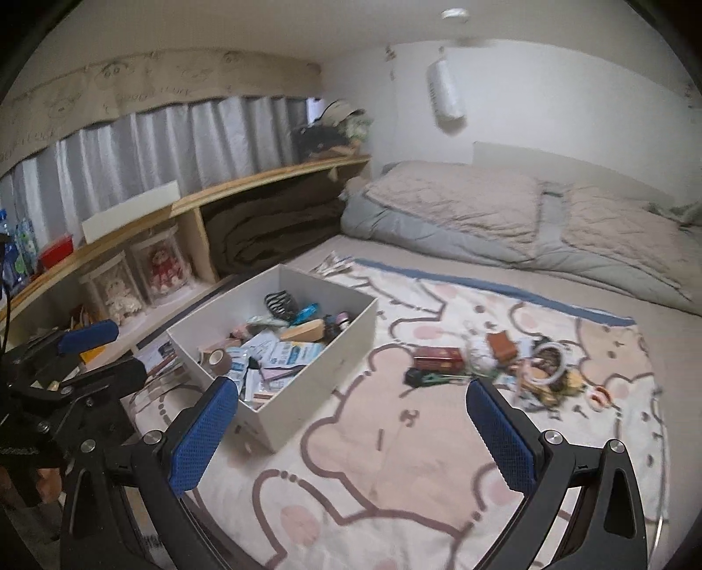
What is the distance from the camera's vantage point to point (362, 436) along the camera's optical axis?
0.359m

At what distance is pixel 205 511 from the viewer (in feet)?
0.801

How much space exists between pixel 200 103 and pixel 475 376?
1293 millimetres

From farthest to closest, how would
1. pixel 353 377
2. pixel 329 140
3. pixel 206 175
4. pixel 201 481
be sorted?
1. pixel 329 140
2. pixel 206 175
3. pixel 353 377
4. pixel 201 481

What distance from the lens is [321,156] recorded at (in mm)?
1235

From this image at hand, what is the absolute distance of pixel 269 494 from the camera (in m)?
0.276

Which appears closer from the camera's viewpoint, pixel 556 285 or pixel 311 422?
pixel 311 422

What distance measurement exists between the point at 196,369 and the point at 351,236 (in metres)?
0.838

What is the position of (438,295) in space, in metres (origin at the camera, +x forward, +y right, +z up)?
(0.651, 0.213, 0.016)

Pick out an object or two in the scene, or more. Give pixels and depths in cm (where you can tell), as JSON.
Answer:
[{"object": "brown pouch", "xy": [501, 345], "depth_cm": 44.4}, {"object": "white box", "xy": [316, 395], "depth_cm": 39.7}, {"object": "white ring", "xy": [549, 364]}, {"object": "bear-print blanket", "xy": [395, 461], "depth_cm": 31.9}, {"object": "red box", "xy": [438, 358], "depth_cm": 43.4}]

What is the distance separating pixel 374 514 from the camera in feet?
0.823

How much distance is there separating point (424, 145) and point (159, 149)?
3.909 feet

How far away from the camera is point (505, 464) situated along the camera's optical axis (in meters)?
0.067

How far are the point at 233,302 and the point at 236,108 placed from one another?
3.139 ft

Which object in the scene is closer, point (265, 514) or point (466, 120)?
point (265, 514)

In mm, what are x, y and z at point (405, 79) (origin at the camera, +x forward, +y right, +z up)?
(997, 261, 1110)

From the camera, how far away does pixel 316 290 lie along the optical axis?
0.575m

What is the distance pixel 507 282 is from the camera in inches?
28.96
